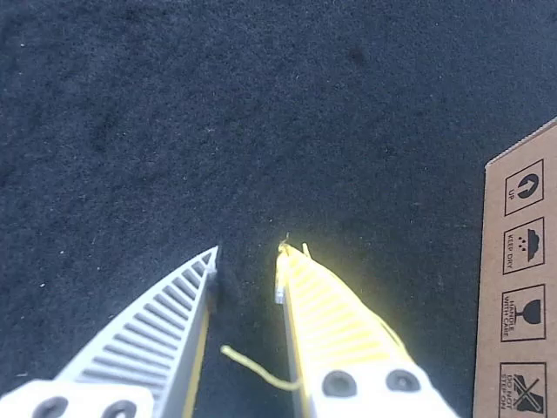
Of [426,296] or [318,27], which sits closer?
[426,296]

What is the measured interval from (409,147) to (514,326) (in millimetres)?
104

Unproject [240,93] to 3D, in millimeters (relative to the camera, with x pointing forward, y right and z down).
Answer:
(214, -15, -59)

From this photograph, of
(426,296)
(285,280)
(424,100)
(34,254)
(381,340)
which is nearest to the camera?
(381,340)

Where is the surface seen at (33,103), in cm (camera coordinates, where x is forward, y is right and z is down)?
(18.6, -11.0, -4.7)

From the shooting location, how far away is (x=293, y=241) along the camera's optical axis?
0.190 m

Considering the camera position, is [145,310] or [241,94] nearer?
[145,310]

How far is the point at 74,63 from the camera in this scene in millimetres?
198

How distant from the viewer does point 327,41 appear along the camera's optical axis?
24.3 cm

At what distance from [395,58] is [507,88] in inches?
3.22

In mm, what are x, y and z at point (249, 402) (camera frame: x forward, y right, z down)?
(161, -8, 81)

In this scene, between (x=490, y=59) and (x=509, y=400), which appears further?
(x=490, y=59)

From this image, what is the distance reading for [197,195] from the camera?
18.8cm

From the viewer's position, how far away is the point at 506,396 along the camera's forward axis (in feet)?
0.549

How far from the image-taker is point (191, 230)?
181mm

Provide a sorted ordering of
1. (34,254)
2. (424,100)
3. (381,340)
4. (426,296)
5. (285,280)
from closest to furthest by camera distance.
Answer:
(381,340)
(285,280)
(34,254)
(426,296)
(424,100)

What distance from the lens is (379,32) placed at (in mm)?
255

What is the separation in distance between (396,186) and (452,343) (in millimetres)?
82

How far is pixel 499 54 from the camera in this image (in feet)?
0.902

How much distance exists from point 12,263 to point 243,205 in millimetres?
99

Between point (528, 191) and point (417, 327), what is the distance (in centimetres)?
8.7

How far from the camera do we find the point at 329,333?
96 millimetres

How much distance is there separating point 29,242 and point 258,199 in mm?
100
